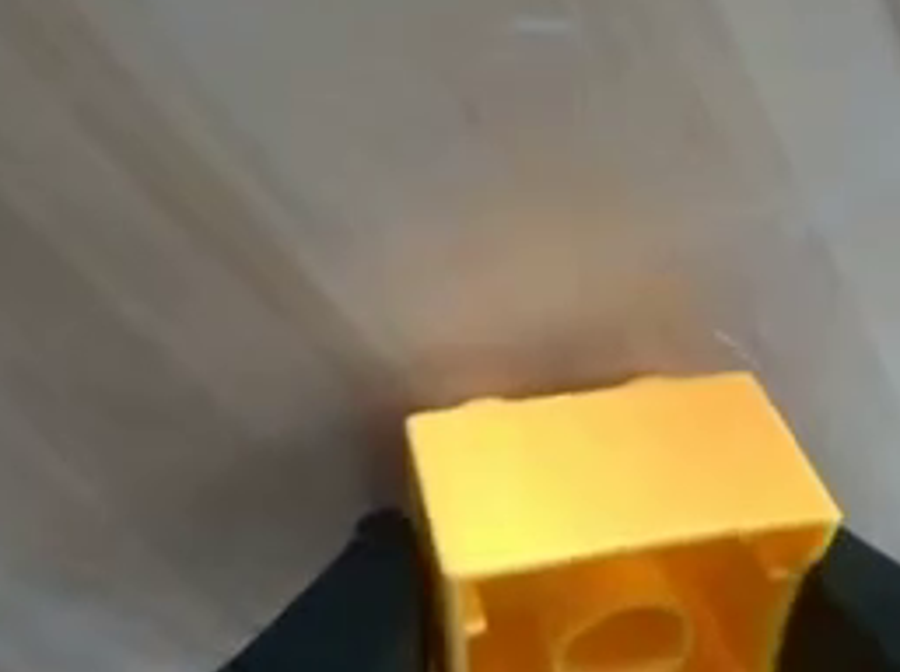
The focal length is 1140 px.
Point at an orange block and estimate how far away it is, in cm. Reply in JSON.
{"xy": [635, 516], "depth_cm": 9.0}
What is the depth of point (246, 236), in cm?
9.4
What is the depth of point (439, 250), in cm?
10.0
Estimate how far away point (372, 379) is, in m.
0.11
